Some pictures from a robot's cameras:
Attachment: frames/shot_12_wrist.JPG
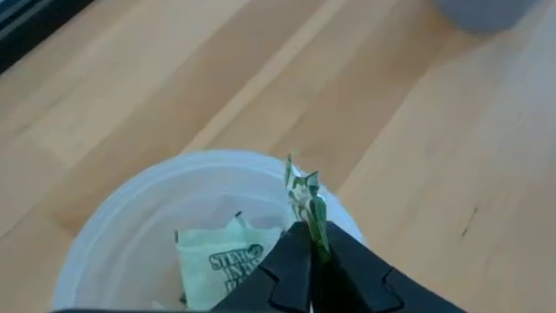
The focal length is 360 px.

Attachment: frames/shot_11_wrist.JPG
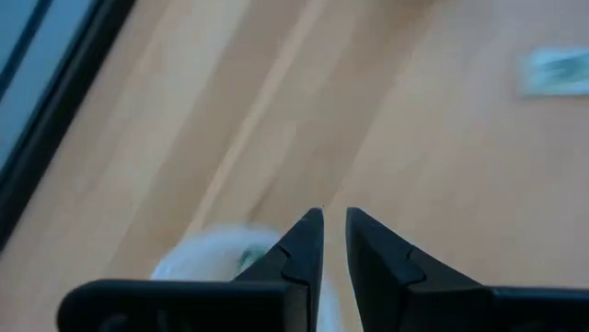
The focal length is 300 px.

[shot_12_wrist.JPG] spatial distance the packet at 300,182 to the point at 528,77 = 24.3 centimeters.
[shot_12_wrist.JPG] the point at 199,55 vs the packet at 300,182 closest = The packet at 300,182.
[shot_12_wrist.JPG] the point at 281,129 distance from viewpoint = 24.5 centimeters.
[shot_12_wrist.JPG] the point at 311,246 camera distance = 8.7 centimeters.
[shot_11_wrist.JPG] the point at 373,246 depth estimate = 7.4 centimeters.
